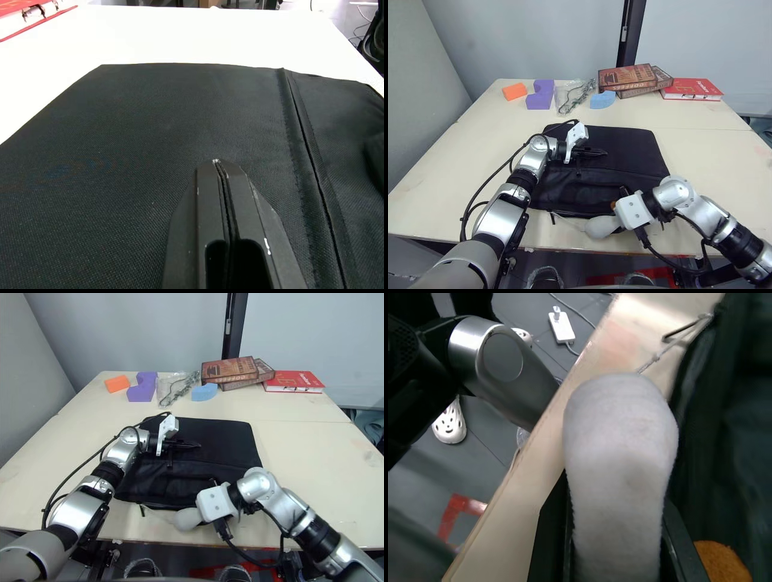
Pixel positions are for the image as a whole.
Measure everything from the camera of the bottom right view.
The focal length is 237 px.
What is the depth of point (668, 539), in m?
0.06
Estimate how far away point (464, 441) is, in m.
0.80
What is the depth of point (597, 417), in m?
0.06
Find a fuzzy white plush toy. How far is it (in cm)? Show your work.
Location: (619, 473)
Endpoints: (567, 478), (669, 478)
Size in the image = 669 - 567 = 102 px
True size ~ 2.6 cm
Depth = focal length * true size / size in the image = 237 * 2.6 / 102 = 6.0 cm
